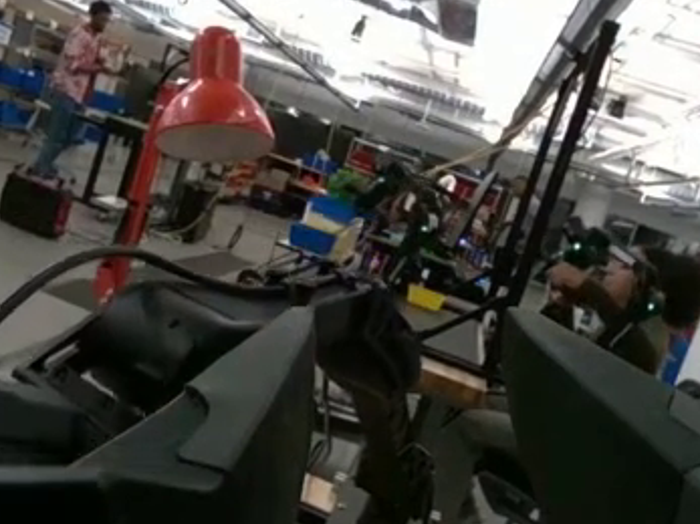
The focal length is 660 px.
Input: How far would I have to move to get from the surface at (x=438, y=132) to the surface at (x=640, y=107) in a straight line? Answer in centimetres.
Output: 164.8 cm
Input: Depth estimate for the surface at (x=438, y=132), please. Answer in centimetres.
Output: 559.1 cm
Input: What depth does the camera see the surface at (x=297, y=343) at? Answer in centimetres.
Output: 9.0 cm
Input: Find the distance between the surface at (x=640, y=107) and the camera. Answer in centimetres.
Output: 520.2 cm
